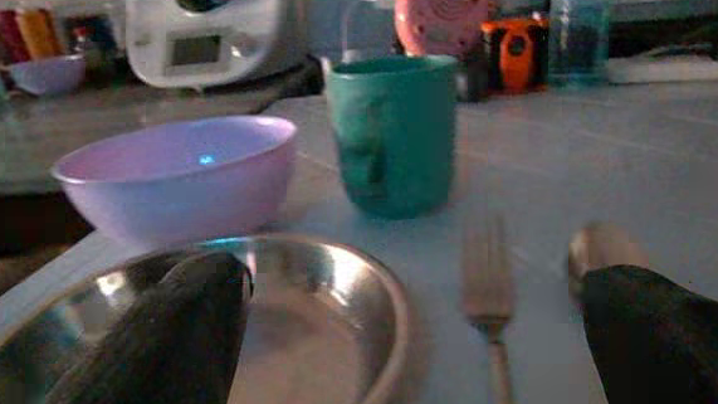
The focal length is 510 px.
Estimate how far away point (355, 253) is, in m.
0.227
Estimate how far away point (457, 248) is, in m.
0.280
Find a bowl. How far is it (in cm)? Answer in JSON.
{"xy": [170, 184], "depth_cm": 24.2}
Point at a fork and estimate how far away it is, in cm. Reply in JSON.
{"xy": [486, 266], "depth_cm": 25.8}
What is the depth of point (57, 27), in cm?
104.2
